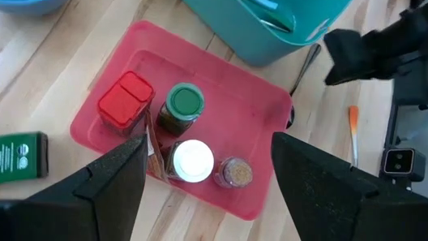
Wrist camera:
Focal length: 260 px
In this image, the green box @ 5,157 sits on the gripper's left.
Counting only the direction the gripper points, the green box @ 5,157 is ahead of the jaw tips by 17cm.
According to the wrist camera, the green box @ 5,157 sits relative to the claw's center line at 12cm down.
